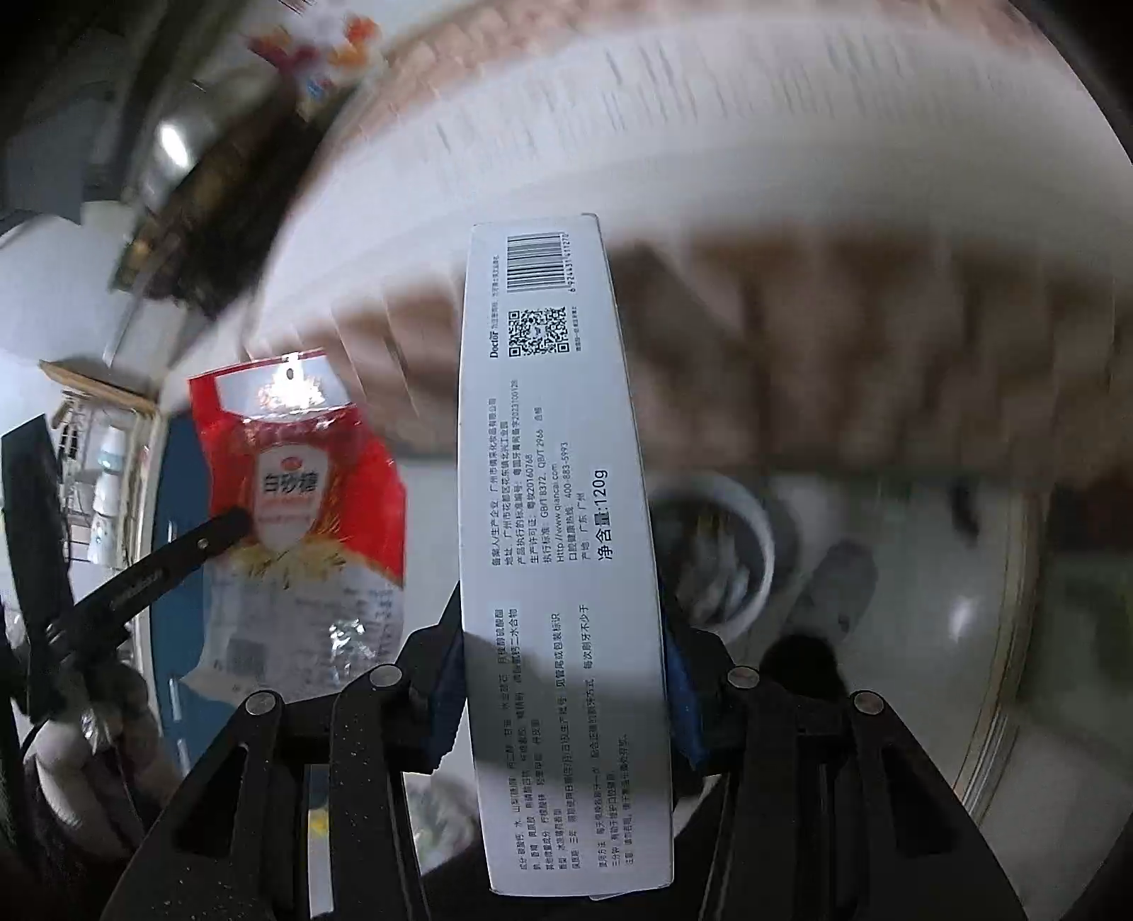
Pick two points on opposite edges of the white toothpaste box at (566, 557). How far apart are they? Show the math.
True size ≈ 4.2 cm
Edges: (460, 566), (653, 550)
Size in the image = √((653 − 460)² + (566 − 550)²) = 194 px
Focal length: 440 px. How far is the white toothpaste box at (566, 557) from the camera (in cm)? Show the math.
Depth = focal length × true size ÷ size in the image = 440 × 4.2 ÷ 194 = 9.5 cm
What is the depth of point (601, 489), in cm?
9.9
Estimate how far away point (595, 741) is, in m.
0.08
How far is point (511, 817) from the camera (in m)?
0.07
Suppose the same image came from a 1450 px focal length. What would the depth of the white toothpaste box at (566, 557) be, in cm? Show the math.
Depth = focal length × true size ÷ size in the image = 1450 × 4.2 ÷ 194 = 31.4 cm
